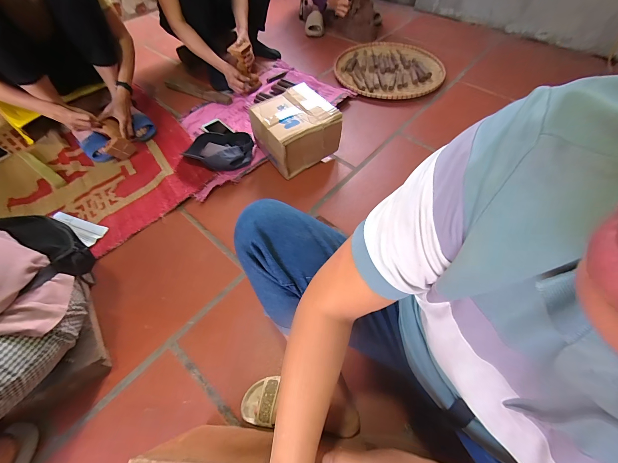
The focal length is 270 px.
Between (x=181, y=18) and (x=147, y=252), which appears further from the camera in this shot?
(x=181, y=18)

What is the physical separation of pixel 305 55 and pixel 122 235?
1.36m

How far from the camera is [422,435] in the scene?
557 mm

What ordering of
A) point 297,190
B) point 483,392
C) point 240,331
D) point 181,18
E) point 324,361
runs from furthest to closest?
point 181,18, point 297,190, point 240,331, point 324,361, point 483,392

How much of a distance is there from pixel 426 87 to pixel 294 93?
675 millimetres

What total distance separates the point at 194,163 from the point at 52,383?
689mm

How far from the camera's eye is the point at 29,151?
3.139ft

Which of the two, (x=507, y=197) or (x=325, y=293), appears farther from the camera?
(x=325, y=293)

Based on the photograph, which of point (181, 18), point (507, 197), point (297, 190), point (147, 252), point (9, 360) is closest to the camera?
point (507, 197)

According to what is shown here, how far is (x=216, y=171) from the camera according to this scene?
2.992 ft

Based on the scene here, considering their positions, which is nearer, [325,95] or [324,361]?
[324,361]

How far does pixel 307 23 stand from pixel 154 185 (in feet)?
3.91

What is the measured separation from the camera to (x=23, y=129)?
0.97m

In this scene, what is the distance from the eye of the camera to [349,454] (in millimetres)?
279

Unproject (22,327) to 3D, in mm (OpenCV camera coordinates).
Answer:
(-458, 154, 425)

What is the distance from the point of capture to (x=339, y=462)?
279mm

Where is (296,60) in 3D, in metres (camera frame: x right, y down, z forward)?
(-0.069, -0.963, 1.494)

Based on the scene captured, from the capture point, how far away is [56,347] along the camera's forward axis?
468 mm

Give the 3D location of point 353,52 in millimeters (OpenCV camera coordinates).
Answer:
(219, -892, 1319)

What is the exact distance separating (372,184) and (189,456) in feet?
2.67

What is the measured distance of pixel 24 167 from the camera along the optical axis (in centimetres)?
90.8

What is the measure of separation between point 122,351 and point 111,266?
0.799 feet

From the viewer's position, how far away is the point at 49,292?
47.4 centimetres
